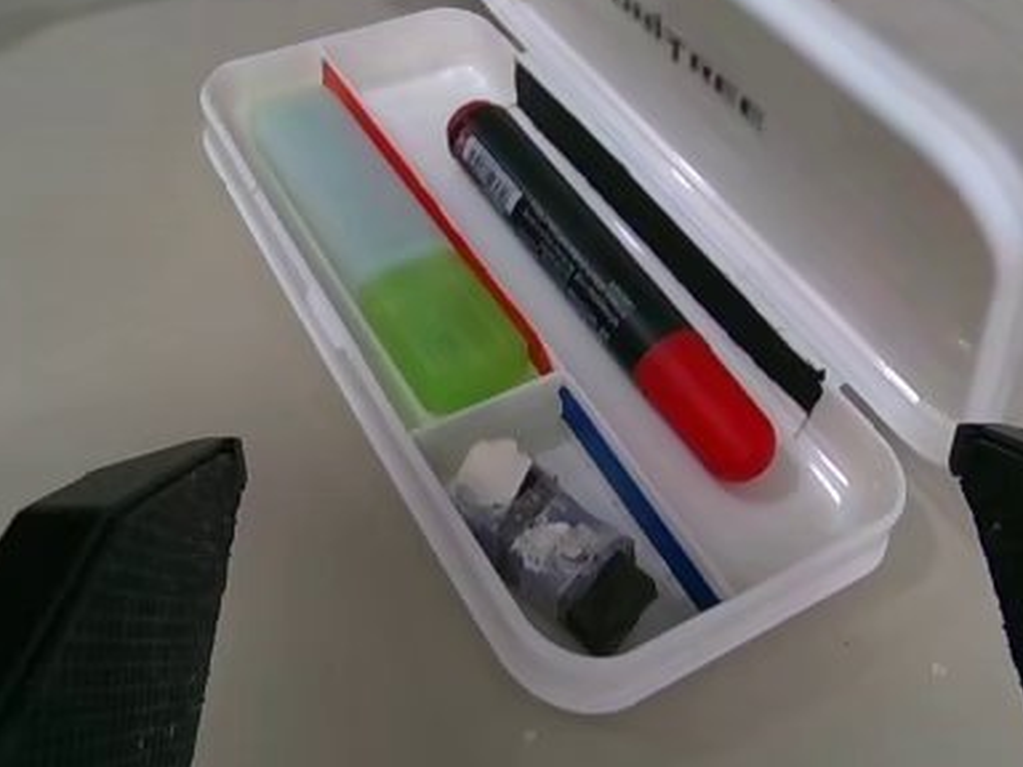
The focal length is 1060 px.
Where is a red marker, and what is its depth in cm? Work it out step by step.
Location: (635, 320)
Edges: (582, 315), (638, 269)
Size in pixels = √((638 − 582)² + (315 − 269)²) = 72 px
Actual size ≈ 1.7 cm
Distance from the camera = focal length × actual size / size in pixels = 1060 × 1.7 / 72 = 25.0 cm
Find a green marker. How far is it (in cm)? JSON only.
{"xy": [454, 344], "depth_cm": 23.0}
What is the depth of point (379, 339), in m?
0.24
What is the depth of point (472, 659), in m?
0.20
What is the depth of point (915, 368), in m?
0.21
